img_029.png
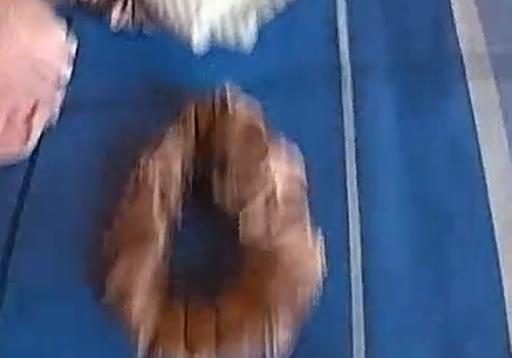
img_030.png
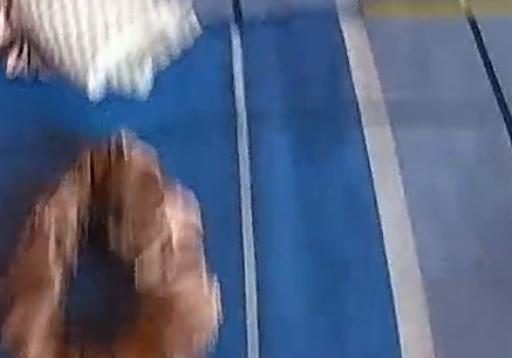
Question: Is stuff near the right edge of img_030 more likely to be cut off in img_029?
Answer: Yes.

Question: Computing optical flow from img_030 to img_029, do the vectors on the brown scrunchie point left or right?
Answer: Right.

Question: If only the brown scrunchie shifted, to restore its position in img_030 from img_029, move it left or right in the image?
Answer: Left.

